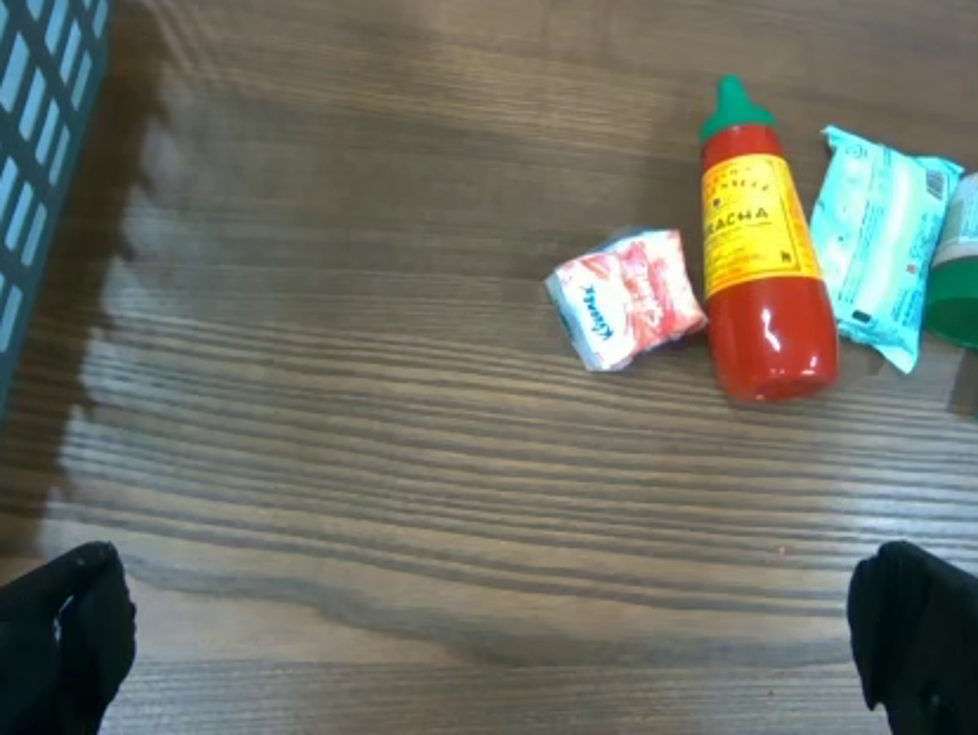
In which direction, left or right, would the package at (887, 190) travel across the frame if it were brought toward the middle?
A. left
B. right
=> A
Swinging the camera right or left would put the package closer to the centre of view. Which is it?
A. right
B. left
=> A
